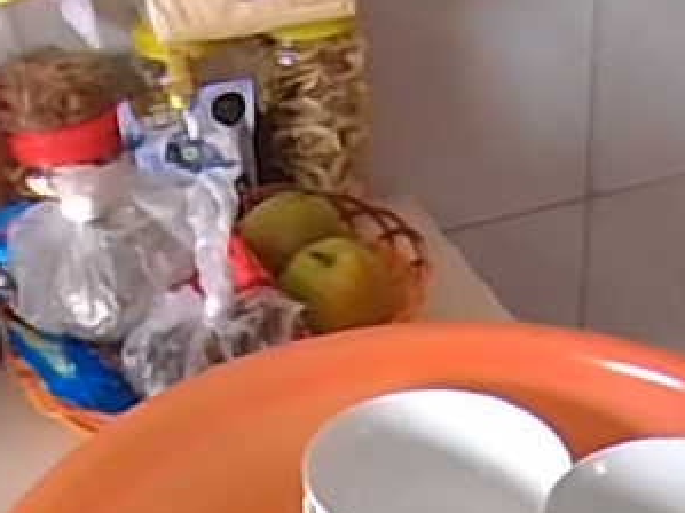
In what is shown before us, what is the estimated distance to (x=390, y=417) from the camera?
1.811ft

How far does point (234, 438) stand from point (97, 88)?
0.342m

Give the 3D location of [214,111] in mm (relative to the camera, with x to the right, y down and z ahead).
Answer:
(-83, -94, 831)

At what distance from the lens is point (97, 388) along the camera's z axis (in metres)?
0.662

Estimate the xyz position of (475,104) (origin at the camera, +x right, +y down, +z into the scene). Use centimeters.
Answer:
(10.3, -11.8, 100.7)

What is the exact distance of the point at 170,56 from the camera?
0.808m

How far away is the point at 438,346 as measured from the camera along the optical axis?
600mm

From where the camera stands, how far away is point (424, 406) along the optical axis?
56.5cm

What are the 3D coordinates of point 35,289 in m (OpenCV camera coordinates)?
(-0.163, 0.018, 0.679)

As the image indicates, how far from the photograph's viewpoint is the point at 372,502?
54.8cm

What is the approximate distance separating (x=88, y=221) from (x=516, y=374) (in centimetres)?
24.2

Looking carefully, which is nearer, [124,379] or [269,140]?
[124,379]

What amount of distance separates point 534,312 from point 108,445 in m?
0.658

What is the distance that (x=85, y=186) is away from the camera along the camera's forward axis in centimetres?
67.8

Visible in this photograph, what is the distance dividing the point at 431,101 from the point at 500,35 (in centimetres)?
7.3

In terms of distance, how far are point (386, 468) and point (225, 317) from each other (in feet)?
0.504

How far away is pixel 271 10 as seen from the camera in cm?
81.6

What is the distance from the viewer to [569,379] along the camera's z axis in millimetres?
587

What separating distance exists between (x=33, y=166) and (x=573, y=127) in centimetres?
44.8
